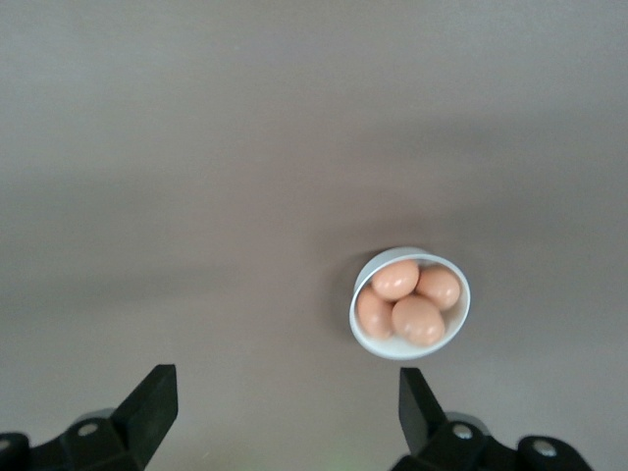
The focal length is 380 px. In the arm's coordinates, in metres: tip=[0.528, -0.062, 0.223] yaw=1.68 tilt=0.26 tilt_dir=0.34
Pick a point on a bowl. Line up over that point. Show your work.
Bowl: pixel (378, 341)
Going straight down, the gripper lands at: (288, 215)
Gap right in the picture: about 0.088 m
Gap up in the picture: about -0.126 m
Picture right, in the arm's axes = (cos(yaw), sin(yaw)) = (cos(1.68), sin(1.68)) = (-0.109, 0.994)
Picture up, in the arm's axes = (-sin(yaw), cos(yaw)) = (-0.994, -0.109)
Move = gap right * picture right + gap up * picture up = 0.088 * (-0.109, 0.994) + (-0.126) * (-0.994, -0.109) = (0.116, 0.101) m
Target = tip + move = (0.528, -0.062) + (0.116, 0.101) = (0.644, 0.039) m
Distance to move = sqrt(0.116^2 + 0.101^2) = 0.154 m
Already lined up (within 0.02 m)? 0.154 >= 0.02, so no
